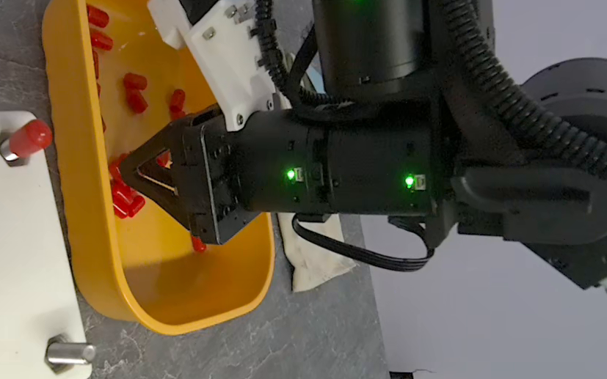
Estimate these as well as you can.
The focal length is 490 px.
**Question:** What's the distance to the red sleeve at (27, 139) from the camera position?
A. 33.1 centimetres B. 16.9 centimetres
**Answer:** B

**Question:** What's the depth to the tray at (92, 178)?
A. 49.7 centimetres B. 27.0 centimetres
**Answer:** B

**Question:** Give the depth of pixel (295, 212) relative to the camera.
A. 42.0 centimetres B. 26.5 centimetres
**Answer:** B

**Question:** Pixel (59, 338) — depth?
A. 12.7 centimetres B. 17.8 centimetres
**Answer:** B

**Question:** Which one's nearer, pixel (277, 316) or pixel (441, 369)?
A. pixel (277, 316) B. pixel (441, 369)
**Answer:** A

